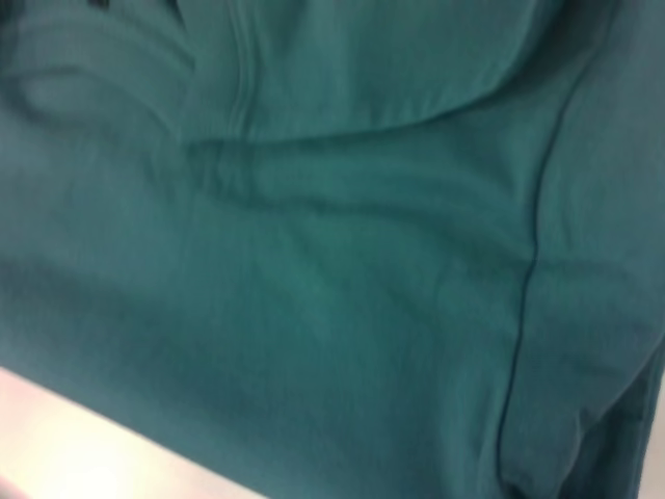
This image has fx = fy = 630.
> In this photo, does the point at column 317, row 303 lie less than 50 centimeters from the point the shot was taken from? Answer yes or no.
yes
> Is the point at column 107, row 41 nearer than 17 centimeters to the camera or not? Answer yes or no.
no
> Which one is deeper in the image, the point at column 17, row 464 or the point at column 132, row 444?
point at column 17, row 464
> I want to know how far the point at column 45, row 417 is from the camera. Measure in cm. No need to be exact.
34
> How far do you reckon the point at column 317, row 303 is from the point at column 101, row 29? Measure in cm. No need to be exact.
17
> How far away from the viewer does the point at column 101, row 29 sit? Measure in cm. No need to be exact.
31
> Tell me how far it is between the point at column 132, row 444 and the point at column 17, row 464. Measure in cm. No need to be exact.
10
